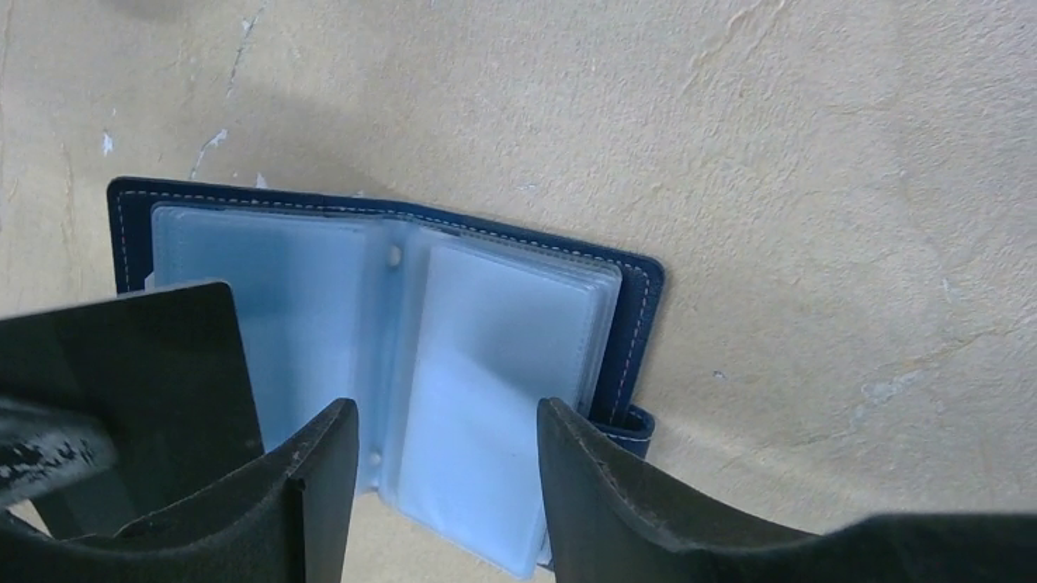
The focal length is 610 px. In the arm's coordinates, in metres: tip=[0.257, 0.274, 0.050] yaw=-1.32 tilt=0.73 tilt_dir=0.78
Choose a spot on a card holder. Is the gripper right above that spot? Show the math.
Card holder: pixel (434, 316)
Where the gripper would land: (486, 376)
Gap right in the picture ≈ -0.016 m
Gap up in the picture ≈ 0.015 m
Picture right, in the arm's axes = (cos(yaw), sin(yaw)) = (cos(-1.32), sin(-1.32)) = (0.248, -0.969)
Picture up, in the arm's axes = (-sin(yaw), cos(yaw)) = (0.969, 0.248)
Move = gap right × picture right + gap up × picture up = -0.016 × (0.248, -0.969) + 0.015 × (0.969, 0.248) = (0.011, 0.019) m
Goal = tip + move = (0.257, 0.274) + (0.011, 0.019) = (0.268, 0.293) m
Distance to move = √(0.011² + 0.019²) = 0.022 m
Lined up (within 0.02 m)? 0.022 ≥ 0.02, so no
